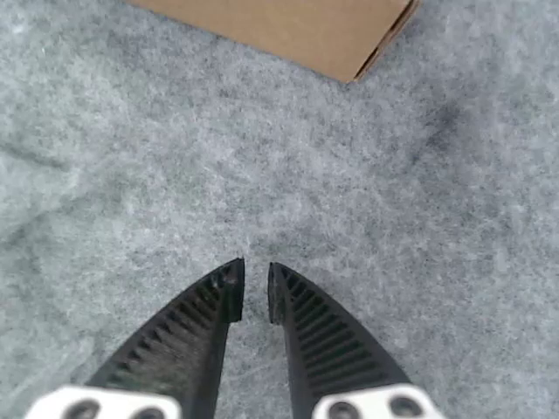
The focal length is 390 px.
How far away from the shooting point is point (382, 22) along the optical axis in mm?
118

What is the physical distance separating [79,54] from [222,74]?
0.166ft

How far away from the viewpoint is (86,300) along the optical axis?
0.435ft

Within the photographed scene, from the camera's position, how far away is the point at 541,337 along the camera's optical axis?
0.15 m

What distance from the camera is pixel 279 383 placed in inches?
5.52

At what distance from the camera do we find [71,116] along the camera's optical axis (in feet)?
0.45

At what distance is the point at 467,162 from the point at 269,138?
0.08m

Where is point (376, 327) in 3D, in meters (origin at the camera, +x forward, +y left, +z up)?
(0.146, -0.033, -0.043)

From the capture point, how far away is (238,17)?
134 mm

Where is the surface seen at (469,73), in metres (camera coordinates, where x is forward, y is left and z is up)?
(0.157, -0.072, 0.054)

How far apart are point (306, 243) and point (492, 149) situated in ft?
0.27

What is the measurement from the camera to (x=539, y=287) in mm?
154

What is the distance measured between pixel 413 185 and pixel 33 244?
136 millimetres

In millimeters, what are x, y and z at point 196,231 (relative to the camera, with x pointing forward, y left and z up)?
(140, 33, -8)

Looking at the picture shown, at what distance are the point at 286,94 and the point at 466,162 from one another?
75 mm

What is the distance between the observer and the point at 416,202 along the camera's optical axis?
0.15 metres

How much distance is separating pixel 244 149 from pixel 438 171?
0.246 feet

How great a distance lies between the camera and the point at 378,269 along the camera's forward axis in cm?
14.7
